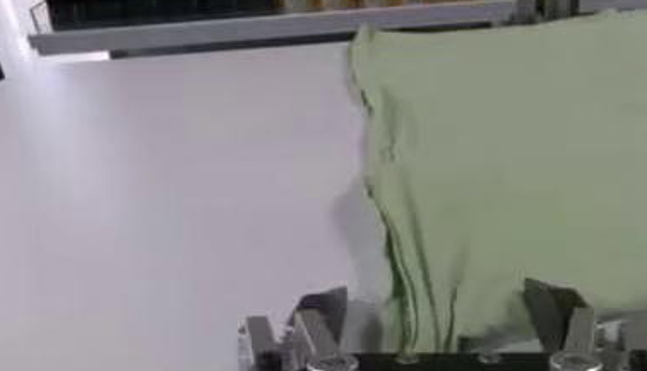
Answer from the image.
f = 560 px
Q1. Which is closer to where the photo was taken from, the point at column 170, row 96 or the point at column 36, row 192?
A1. the point at column 36, row 192

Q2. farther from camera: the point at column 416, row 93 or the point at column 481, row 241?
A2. the point at column 416, row 93

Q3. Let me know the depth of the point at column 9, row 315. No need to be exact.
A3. 27 cm

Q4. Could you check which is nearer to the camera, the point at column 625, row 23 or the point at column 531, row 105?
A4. the point at column 531, row 105

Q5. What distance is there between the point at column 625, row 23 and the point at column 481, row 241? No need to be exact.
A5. 39 cm

